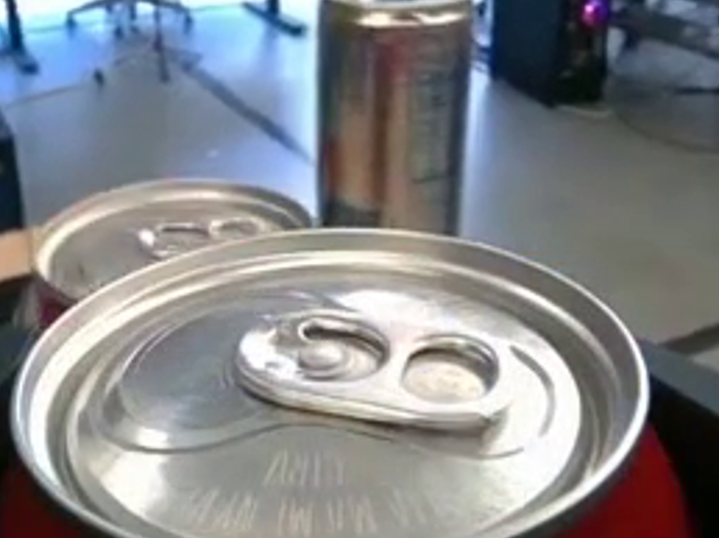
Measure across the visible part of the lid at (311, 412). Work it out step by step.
True span ~ 5.5 cm
Opposite edges: (12, 412), (645, 412)
Span in pixels = 645 - 12 = 633 px
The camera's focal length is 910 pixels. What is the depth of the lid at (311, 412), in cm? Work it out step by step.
Depth = focal length * true span / span in pixels = 910 * 5.5 / 633 = 7.9 cm
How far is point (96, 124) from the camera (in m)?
3.44
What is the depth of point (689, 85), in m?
3.47
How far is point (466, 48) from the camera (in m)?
0.30
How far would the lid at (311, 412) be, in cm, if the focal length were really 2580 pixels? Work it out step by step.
Depth = focal length * true span / span in pixels = 2580 * 5.5 / 633 = 22.4 cm
